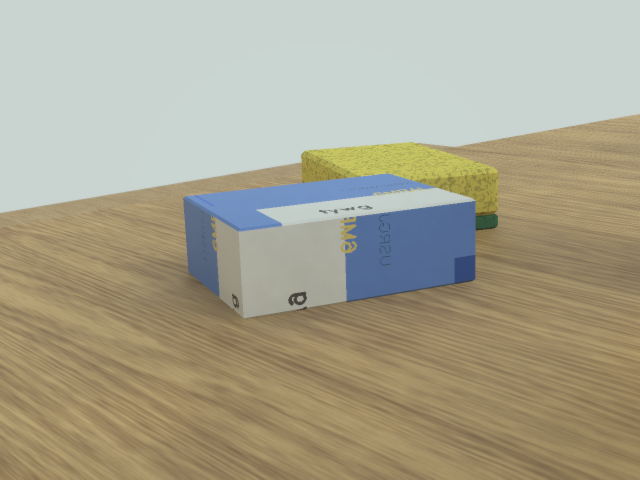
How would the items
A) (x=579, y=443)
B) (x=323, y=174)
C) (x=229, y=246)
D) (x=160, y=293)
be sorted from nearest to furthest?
(x=579, y=443), (x=229, y=246), (x=160, y=293), (x=323, y=174)

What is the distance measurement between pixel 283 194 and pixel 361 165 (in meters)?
0.084

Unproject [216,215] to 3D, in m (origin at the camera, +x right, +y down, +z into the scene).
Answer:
(-0.034, -0.008, 0.307)

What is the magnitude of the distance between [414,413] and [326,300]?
87mm

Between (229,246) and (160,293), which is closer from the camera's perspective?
(229,246)

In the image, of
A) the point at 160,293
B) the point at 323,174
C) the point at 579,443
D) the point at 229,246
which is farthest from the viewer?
the point at 323,174

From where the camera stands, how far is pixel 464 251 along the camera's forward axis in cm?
32.0

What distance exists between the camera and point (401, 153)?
0.443 metres

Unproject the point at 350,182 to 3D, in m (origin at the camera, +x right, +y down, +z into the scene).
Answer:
(0.012, -0.022, 0.356)

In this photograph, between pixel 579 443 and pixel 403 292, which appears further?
pixel 403 292

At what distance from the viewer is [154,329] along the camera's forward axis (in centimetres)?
28.7

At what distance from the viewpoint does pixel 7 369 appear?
258 millimetres

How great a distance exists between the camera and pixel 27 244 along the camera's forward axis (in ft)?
1.324

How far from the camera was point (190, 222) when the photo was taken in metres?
0.336

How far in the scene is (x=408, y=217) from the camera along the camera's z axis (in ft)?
1.011

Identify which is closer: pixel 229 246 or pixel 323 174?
pixel 229 246

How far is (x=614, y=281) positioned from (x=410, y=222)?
7.4 centimetres

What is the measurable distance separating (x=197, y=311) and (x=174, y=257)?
74mm

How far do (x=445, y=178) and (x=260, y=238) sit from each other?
125mm

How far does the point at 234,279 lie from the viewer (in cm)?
29.5

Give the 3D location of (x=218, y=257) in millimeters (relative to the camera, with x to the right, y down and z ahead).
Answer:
(-34, 6, 309)

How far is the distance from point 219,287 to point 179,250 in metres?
0.076

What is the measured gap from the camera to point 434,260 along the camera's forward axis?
0.316 meters
